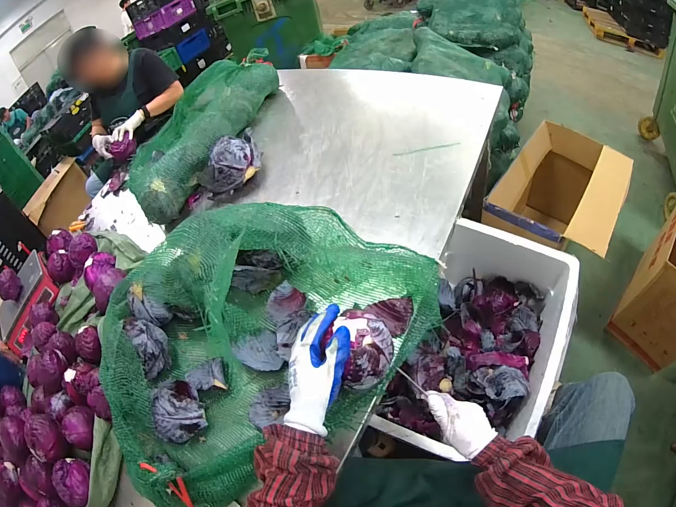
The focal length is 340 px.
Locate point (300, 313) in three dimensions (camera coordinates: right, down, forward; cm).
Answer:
(-6.3, 9.9, 56.1)

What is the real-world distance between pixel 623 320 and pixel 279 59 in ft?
8.602

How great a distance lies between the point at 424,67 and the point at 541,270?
97.4 cm

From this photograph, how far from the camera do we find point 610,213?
2.760 feet

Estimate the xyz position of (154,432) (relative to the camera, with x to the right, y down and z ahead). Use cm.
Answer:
(-34.0, 32.1, 49.1)

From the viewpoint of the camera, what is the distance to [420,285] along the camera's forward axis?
1.848 ft

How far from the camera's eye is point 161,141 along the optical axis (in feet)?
3.656

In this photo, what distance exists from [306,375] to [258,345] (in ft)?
0.629

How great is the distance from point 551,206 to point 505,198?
0.793 metres

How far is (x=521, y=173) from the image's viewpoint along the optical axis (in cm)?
110.0

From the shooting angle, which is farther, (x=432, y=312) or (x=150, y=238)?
(x=150, y=238)

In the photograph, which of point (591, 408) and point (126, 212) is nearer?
point (591, 408)

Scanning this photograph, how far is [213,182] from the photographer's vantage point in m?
0.814

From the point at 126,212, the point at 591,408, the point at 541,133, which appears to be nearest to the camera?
the point at 591,408

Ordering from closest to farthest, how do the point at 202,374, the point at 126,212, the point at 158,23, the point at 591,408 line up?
the point at 591,408
the point at 202,374
the point at 126,212
the point at 158,23

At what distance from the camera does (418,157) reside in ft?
2.509

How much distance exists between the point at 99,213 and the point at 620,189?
1892mm

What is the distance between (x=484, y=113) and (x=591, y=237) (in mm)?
499

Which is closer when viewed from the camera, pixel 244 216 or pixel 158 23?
pixel 244 216

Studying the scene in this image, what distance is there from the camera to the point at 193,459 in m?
0.454

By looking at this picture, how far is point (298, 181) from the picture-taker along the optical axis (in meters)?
0.818

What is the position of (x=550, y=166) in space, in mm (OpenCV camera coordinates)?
(988, -408, 1338)

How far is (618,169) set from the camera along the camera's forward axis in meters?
0.908
